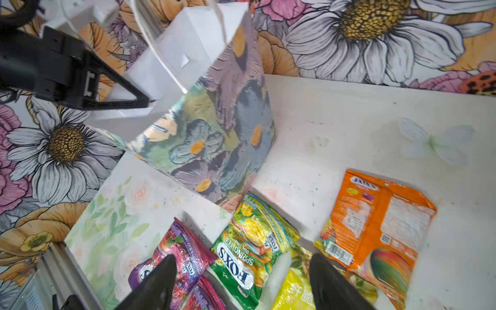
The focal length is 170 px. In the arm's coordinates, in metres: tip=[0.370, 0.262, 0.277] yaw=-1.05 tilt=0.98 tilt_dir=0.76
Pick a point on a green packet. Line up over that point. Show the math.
Green packet: pixel (259, 235)
Going straight down, the gripper lands at: (290, 259)
Offset right in the picture ≈ -0.053 m
Offset up in the picture ≈ 0.036 m
Picture right, in the arm's axes = (cos(yaw), sin(yaw)) = (cos(-1.05), sin(-1.05)) = (0.498, -0.867)
Picture up, in the arm's axes = (-sin(yaw), cos(yaw)) = (0.867, 0.498)
Move = offset right * picture right + offset up * picture up = -0.053 * (0.498, -0.867) + 0.036 * (0.867, 0.498) = (0.005, 0.064) m
New position = tip + move = (0.370, 0.262) + (0.005, 0.064) = (0.375, 0.326) m
Distance to move = sqrt(0.005^2 + 0.064^2) = 0.064 m
Lined up already (within 0.02 m)? 0.064 >= 0.02, so no
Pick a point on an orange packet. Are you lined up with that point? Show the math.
Orange packet: pixel (374, 231)
Going straight down, the gripper lands at: (290, 259)
Offset right in the picture ≈ 0.130 m
Offset up in the picture ≈ 0.036 m
Picture right, in the arm's axes = (cos(yaw), sin(yaw)) = (cos(-1.05), sin(-1.05)) = (0.498, -0.867)
Picture up, in the arm's axes = (-sin(yaw), cos(yaw)) = (0.867, 0.498)
Move = offset right * picture right + offset up * picture up = 0.130 * (0.498, -0.867) + 0.036 * (0.867, 0.498) = (0.096, -0.095) m
New position = tip + move = (0.370, 0.262) + (0.096, -0.095) = (0.466, 0.167) m
Distance to move = sqrt(0.096^2 + (-0.095)^2) = 0.135 m
Lined up (within 0.02 m)? 0.135 >= 0.02, so no
